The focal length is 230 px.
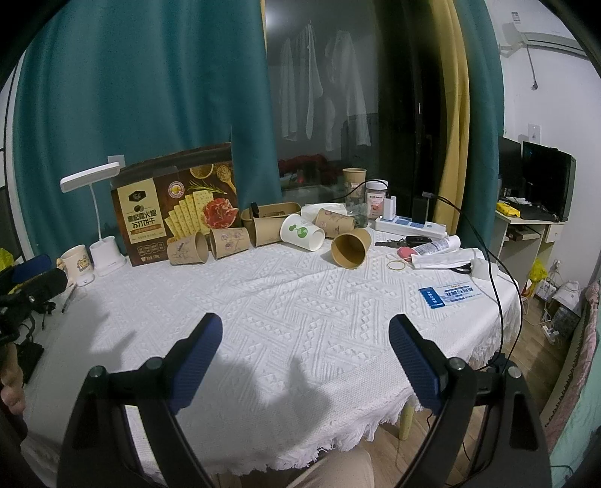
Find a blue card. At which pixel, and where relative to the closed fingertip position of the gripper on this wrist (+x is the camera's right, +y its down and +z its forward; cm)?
[449,295], offset (25.2, 4.0, 21.0)

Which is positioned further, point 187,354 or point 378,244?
point 378,244

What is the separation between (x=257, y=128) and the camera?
21.32 inches

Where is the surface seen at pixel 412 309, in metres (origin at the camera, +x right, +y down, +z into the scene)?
(0.170, 0.092, 0.327)

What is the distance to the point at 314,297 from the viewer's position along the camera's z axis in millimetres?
378

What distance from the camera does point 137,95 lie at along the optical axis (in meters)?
0.40

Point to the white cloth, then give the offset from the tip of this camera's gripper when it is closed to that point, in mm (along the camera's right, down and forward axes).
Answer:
(301,300), offset (-6, 45, 243)

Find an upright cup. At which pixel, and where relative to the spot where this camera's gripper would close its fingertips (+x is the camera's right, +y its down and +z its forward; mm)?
(354, 180), offset (152, -251, 540)

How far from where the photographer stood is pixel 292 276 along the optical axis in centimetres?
43.7

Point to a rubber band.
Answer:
(397,265)

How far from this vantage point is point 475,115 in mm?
641

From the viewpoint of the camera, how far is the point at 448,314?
0.30 m

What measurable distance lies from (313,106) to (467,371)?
125.0 centimetres

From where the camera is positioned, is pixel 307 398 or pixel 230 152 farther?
pixel 230 152

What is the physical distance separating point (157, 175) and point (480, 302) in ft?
2.36

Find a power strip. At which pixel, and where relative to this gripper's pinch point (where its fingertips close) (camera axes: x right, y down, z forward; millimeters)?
(409, 227), offset (268, -97, 413)

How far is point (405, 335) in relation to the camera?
0.09 meters

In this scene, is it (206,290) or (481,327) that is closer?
(481,327)

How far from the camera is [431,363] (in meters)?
0.07

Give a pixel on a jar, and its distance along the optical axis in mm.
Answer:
(376, 199), 636 mm

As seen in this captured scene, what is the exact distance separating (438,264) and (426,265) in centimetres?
2.7

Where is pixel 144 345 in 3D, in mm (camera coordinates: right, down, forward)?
(-251, 148, 276)

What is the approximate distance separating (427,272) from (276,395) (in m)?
0.35
